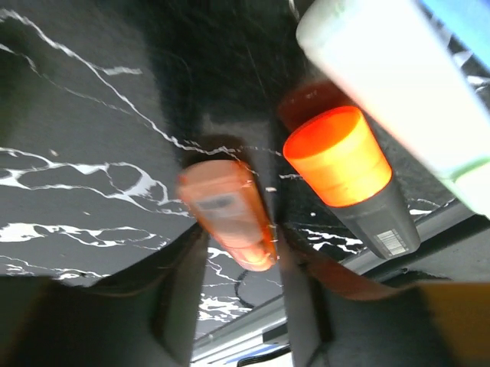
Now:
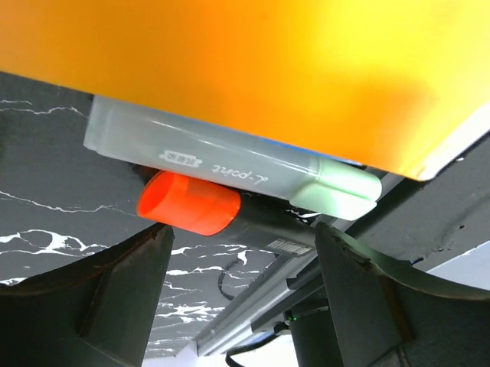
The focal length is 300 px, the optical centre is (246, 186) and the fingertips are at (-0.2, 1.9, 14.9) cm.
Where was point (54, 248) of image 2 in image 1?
[132, 195]
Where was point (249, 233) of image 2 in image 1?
[380, 213]
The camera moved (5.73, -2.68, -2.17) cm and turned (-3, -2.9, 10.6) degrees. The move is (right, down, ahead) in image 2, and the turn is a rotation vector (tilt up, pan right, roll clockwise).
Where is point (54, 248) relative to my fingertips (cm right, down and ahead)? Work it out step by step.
In image 1: (132, 195)
Lens distortion: small
With the camera's turn undone = (132, 195) rotated by (3, 2.9, -10.6) degrees = (151, 198)
Parallax in x = 151 − 54 = 97 px
Pixels from centre = 151 − 246 = -95 px
Depth = (focal length × move right − pixels from centre × move ahead) ÷ parallax = (300 × 5.73 − (-95) × (-2.17)) ÷ 97 = (1719 − 206.15) ÷ 97 = 1512.85 ÷ 97 = 15.6 cm
Right of the camera = (x − centre x) × depth ÷ focal length = (54 − 246) × 15.6 ÷ 300 = -10.0 cm
Down from the camera = (y − centre y) × depth ÷ focal length = (248 − 186) × 15.6 ÷ 300 = 3.2 cm
Offset = (right, down, depth) − fingertips = (-10.0, 3.2, 15.6) − (-0.2, 1.9, 14.9) = (-9.8, 1.3, 0.7) cm
Between the fingers? no
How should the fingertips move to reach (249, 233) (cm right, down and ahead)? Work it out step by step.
In image 1: (380, 213)
Lens distortion: small
With the camera's turn undone = (380, 213) rotated by (3, 2.9, -10.6) degrees = (400, 171)
Parallax in x = 400 − 249 = 151 px
Pixels from centre = 400 − 246 = 154 px
Depth = (focal length × move right − pixels from centre × move ahead) ÷ parallax = (300 × 5.73 − 154 × (-2.17)) ÷ 151 = (1719 − (-334.18)) ÷ 151 = 2053.18 ÷ 151 = 13.6 cm
Right of the camera = (x − centre x) × depth ÷ focal length = (249 − 246) × 13.6 ÷ 300 = 0.1 cm
Down from the camera = (y − centre y) × depth ÷ focal length = (233 − 186) × 13.6 ÷ 300 = 2.1 cm
Offset = (right, down, depth) − fingertips = (0.1, 2.1, 13.6) − (-0.2, 1.9, 14.9) = (0.3, 0.2, -1.3) cm
Between the fingers? yes
